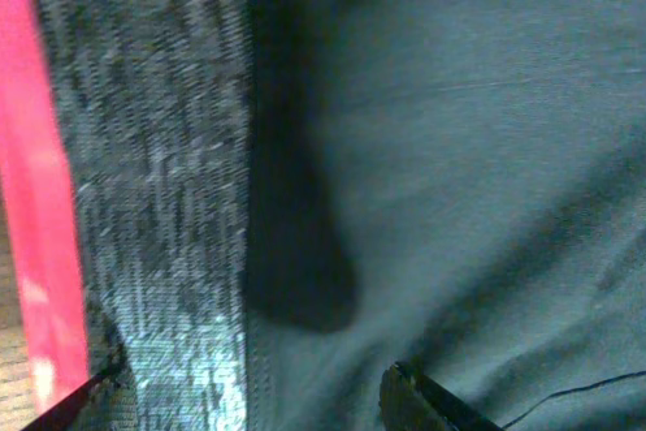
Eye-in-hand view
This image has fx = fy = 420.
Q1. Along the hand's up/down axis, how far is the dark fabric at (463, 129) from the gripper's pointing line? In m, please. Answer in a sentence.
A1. Move 0.048m up.

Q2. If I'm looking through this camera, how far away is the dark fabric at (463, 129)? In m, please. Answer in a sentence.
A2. The depth is 0.110m.

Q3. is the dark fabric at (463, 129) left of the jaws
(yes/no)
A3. no

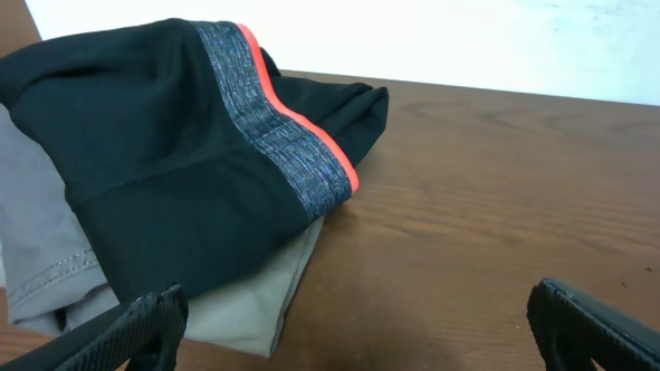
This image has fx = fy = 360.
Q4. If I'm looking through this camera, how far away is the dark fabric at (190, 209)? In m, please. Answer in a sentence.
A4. The depth is 0.192m.

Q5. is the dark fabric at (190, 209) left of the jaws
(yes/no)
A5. yes

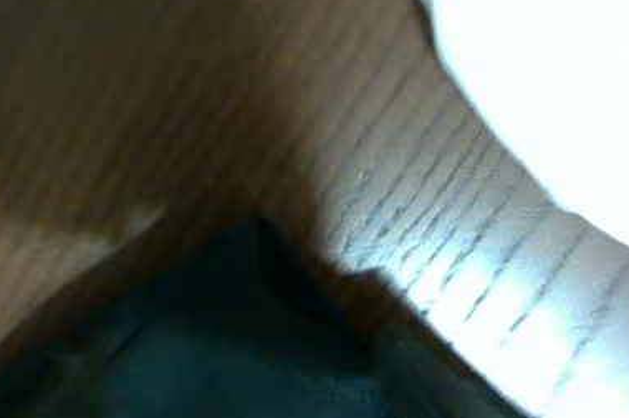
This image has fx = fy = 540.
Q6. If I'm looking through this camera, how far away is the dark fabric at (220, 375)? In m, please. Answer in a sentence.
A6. The depth is 0.118m.

